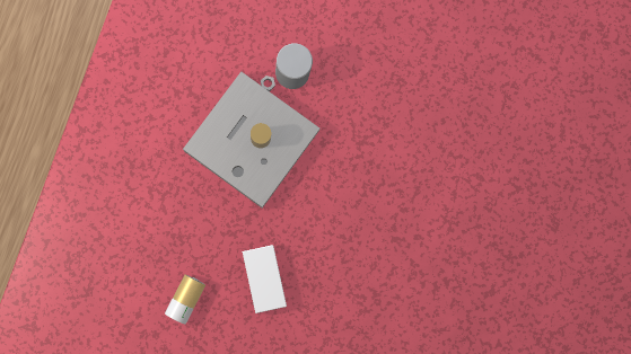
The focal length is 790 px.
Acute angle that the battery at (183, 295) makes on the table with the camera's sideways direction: 63 degrees
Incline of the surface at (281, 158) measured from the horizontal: 0 degrees
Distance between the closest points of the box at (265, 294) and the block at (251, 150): 5.5 cm
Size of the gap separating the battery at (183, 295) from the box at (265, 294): 6.0 cm
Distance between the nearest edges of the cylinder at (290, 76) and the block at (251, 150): 2.3 cm
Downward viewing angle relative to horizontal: 83 degrees
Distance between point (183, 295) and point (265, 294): 11.4 cm
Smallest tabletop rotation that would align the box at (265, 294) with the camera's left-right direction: 77 degrees
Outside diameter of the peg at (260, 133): 2.8 cm
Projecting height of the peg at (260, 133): 4.2 cm
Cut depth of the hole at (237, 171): 1.6 cm
